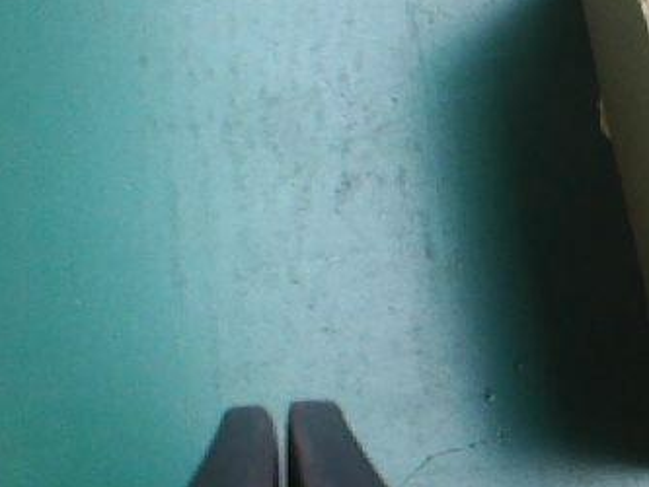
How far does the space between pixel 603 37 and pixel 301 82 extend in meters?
0.099

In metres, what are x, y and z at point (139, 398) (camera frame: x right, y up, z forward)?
(-0.056, -0.047, 0.290)

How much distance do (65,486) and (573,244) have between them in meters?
0.177

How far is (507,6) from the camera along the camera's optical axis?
13.10 inches

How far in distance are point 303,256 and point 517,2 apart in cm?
11.6

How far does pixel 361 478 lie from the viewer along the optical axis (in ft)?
0.317

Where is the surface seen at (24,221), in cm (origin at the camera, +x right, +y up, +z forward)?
(-9.3, 0.7, 29.5)

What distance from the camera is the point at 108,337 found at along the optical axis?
0.292m

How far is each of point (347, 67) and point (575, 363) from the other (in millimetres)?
121

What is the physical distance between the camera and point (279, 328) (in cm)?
30.0

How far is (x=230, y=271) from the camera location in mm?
301

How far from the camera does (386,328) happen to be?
0.305m

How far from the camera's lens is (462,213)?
0.316m

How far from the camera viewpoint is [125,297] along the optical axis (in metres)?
0.295

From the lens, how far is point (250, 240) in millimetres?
304

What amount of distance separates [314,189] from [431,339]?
0.060 metres

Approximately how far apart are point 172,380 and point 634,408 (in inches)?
5.71

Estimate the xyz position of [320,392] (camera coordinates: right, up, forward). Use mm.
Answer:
(-1, -46, 298)
